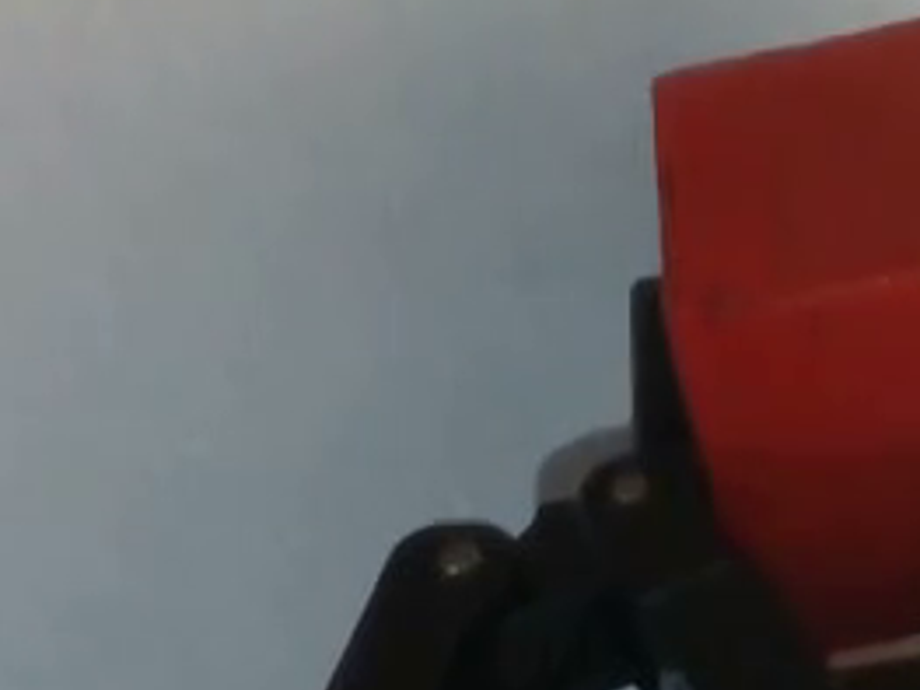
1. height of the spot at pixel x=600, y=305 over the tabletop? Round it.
Its height is 0.00 m.
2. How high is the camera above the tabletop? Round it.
The camera is at 0.33 m.
